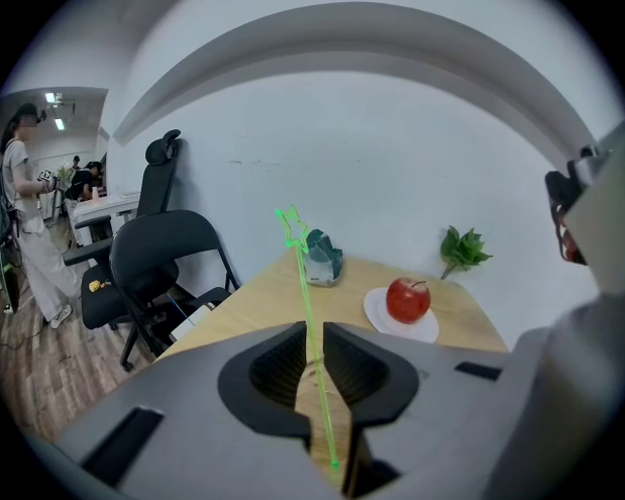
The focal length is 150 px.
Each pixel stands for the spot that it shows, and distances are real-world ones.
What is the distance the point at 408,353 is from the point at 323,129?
55.0 centimetres

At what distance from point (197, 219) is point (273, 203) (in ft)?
1.218

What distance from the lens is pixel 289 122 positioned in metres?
0.423

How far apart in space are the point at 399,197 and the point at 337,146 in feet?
0.799

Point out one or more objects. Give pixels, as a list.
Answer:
- thin green star stick [308,323]

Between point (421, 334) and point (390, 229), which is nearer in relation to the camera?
point (421, 334)

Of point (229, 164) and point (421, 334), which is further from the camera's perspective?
point (229, 164)

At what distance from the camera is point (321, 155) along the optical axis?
1.424 feet

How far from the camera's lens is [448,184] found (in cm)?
34.4

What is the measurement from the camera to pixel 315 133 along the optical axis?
41.5 cm

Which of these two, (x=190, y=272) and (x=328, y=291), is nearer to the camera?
(x=328, y=291)

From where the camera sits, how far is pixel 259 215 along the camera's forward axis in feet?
1.902

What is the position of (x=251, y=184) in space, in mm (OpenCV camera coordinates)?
(-236, -255, 544)

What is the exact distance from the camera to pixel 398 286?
0.246 m

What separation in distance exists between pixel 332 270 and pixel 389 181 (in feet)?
1.062

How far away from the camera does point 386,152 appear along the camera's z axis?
37.4 centimetres

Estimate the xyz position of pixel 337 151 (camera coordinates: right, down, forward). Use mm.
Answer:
(77, -305, 415)

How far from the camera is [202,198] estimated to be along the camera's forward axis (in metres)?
0.657
